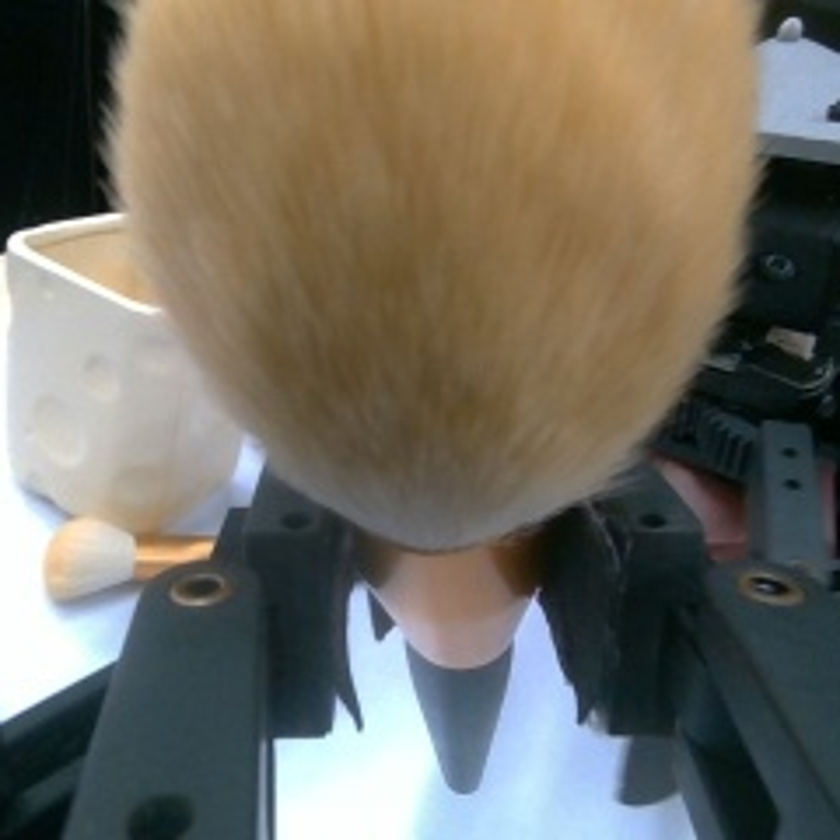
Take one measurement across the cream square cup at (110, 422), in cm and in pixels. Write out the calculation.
Actual span ≈ 12.3 cm
Endpoints: (11, 240), (167, 526)
Span in pixels = sqrt((167 - 11)^2 + (526 - 240)^2) = 326 px
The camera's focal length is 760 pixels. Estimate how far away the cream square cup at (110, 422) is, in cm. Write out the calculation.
Depth = focal length * actual span / span in pixels = 760 * 12.3 / 326 = 28.7 cm
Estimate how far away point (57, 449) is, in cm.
29.7
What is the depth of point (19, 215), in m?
1.18
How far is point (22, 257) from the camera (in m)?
0.27
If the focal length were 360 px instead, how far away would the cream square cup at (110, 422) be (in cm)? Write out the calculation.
Depth = focal length * actual span / span in pixels = 360 * 12.3 / 326 = 13.6 cm
